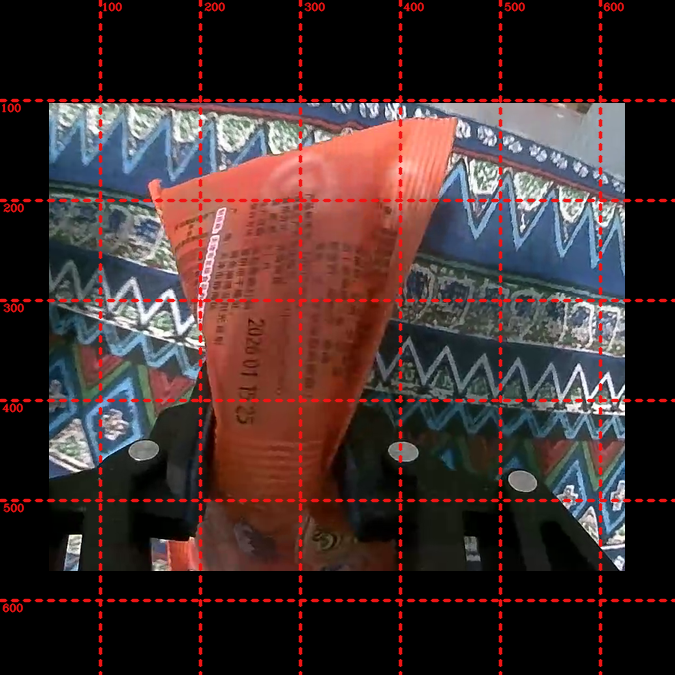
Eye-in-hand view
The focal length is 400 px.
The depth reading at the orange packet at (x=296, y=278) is 8.3cm.
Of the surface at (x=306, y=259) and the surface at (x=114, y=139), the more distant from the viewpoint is the surface at (x=114, y=139).
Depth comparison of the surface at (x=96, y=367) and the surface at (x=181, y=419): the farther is the surface at (x=96, y=367).
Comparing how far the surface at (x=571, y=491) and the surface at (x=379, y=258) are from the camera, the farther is the surface at (x=571, y=491).
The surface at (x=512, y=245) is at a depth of 16.8cm.
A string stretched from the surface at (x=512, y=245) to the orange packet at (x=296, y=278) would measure 12.7cm.
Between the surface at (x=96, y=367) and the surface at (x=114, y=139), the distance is 11.3cm.
